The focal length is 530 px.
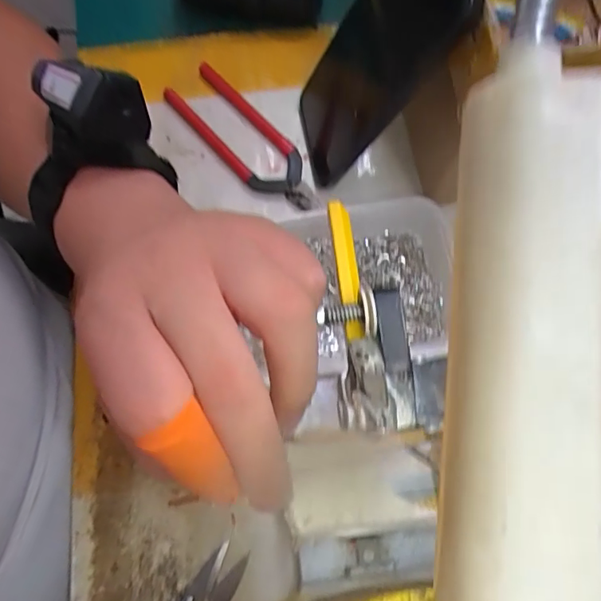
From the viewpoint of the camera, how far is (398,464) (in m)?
0.294

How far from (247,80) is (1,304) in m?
0.232

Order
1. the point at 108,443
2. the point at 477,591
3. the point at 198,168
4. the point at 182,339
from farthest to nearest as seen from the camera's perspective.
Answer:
1. the point at 198,168
2. the point at 108,443
3. the point at 182,339
4. the point at 477,591

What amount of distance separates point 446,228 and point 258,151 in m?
0.141

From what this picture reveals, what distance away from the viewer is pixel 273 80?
39.1 cm

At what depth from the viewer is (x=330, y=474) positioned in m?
0.292

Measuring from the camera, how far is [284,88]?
1.267ft

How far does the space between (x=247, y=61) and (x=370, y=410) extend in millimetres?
300

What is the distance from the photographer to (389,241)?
355 mm

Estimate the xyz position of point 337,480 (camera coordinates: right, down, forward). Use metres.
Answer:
(0.020, 0.099, 0.291)

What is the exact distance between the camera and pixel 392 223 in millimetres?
351

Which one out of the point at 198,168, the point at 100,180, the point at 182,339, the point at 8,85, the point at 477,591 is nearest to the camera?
the point at 477,591

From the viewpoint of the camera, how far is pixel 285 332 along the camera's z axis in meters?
0.161

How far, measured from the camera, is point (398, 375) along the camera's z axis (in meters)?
0.205

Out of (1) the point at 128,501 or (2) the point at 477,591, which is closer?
(2) the point at 477,591

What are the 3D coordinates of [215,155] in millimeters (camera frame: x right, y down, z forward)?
(-60, -103, 378)

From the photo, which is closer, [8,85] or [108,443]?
[8,85]

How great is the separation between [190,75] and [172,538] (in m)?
0.315

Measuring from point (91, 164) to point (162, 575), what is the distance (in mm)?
229

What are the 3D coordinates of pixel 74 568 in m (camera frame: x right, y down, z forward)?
(-0.132, 0.157, 0.311)

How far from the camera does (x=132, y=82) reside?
23.2 cm

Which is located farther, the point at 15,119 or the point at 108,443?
the point at 108,443
